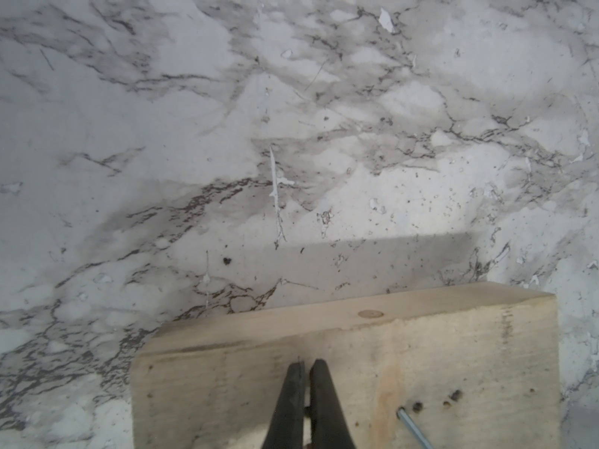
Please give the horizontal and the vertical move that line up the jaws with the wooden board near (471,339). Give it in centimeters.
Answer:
right by 6.8 and up by 0.5
